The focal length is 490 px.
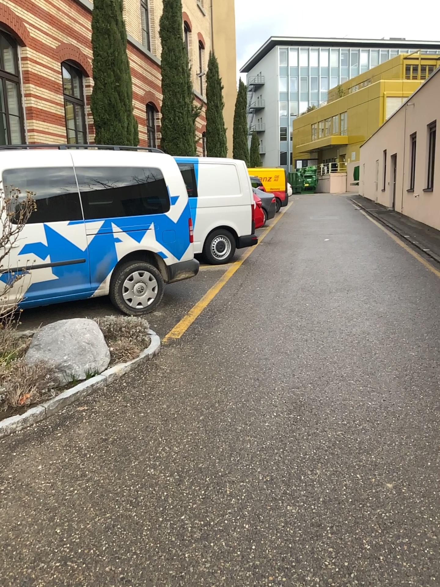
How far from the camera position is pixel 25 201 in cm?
360

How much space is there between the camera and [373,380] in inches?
147

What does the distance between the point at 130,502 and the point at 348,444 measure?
4.21ft

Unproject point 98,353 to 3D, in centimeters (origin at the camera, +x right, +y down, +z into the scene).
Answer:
(-92, 51, 373)

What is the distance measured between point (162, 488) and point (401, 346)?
2.79 m

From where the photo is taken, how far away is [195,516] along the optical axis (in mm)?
2275

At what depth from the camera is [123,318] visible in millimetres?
4707

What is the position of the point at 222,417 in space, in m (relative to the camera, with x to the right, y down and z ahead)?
(0.02, 0.86, 3.21)

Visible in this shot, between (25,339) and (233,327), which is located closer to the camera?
(25,339)

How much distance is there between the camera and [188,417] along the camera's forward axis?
321 centimetres

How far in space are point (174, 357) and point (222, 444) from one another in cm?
145

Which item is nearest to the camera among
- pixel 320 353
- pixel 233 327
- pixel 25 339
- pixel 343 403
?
pixel 343 403

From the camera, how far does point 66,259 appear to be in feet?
16.0

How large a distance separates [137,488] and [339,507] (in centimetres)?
100

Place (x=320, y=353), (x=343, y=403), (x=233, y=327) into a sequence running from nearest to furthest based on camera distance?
1. (x=343, y=403)
2. (x=320, y=353)
3. (x=233, y=327)

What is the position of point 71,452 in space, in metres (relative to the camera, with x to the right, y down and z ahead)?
(-0.86, 0.95, 2.82)

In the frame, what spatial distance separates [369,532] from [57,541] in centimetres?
137

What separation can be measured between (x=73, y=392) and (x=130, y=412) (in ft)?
1.68

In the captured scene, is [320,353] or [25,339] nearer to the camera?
[25,339]

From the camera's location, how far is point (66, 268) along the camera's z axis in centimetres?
498

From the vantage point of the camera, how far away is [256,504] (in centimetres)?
235

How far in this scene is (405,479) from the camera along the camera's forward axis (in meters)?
2.52
